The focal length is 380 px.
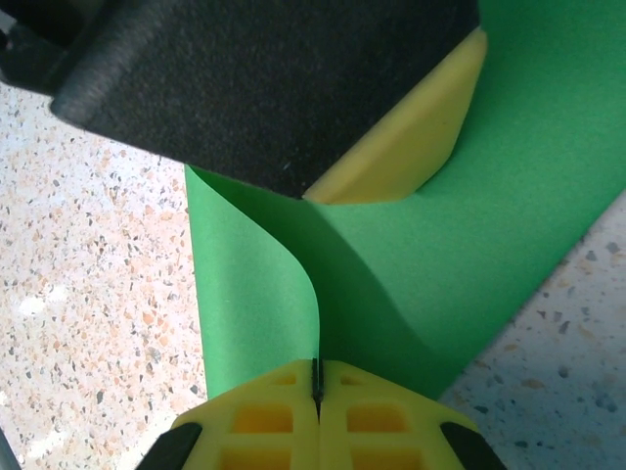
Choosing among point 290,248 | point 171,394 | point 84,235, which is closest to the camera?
point 290,248

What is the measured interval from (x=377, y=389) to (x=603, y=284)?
1.99 inches

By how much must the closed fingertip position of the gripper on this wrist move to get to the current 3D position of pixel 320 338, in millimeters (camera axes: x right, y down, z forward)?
(0, -8, 8)

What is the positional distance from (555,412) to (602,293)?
27mm

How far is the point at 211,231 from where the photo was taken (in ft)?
0.382

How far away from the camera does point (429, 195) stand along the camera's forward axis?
8.9 centimetres

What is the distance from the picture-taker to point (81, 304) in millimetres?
151

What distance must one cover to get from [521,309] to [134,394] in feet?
0.422

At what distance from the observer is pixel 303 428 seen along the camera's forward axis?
0.062m

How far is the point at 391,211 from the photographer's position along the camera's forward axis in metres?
0.093

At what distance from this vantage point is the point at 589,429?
7.7cm

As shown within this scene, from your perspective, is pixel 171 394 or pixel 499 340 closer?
pixel 499 340

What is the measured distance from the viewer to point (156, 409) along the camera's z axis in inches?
5.17

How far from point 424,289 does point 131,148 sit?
116 millimetres

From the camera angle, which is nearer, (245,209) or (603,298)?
(603,298)

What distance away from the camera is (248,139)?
0.174 ft

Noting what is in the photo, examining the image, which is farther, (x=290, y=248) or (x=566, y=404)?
(x=290, y=248)

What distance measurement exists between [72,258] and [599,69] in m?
0.179

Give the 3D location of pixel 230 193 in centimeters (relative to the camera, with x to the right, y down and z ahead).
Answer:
(-2.5, -1.3, 11.3)

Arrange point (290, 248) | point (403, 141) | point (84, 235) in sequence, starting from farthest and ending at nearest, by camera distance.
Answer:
point (84, 235)
point (290, 248)
point (403, 141)

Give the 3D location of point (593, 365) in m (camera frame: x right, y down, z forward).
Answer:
(0.057, 0.026, 0.077)

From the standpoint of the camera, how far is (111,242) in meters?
0.144

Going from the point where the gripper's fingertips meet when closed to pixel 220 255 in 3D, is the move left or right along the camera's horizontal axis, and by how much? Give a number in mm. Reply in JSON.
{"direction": "left", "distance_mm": 29}

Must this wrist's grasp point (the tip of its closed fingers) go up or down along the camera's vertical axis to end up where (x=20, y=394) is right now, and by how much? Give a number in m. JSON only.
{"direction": "down", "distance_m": 0.034}

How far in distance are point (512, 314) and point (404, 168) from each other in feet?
0.136

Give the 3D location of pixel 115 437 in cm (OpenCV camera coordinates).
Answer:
(-7.3, 7.3, 14.0)

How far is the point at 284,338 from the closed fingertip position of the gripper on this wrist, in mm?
17
